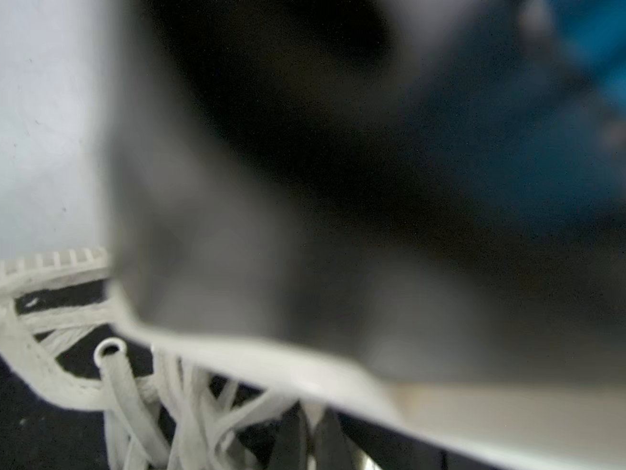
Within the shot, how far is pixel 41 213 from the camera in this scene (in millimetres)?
136

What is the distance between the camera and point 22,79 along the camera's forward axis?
0.134 meters

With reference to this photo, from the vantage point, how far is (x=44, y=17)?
140mm

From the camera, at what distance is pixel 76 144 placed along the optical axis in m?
0.145

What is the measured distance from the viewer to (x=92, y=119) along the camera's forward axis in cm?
14.8

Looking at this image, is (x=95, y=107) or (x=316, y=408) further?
(x=95, y=107)

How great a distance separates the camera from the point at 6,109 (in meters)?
0.131

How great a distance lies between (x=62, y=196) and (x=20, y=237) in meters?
0.022

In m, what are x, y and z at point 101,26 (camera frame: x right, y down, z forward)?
(-0.104, -0.097, 0.152)

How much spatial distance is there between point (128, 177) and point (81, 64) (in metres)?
0.057

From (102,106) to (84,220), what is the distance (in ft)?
0.171

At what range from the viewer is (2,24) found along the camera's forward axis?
13.1cm

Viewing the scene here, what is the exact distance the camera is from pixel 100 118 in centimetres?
14.9

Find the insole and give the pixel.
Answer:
(502, 421)

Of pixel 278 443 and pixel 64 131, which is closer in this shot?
pixel 278 443

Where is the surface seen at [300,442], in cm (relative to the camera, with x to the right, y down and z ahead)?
(-0.3, 4.4, 7.5)

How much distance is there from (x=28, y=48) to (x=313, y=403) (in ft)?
0.594
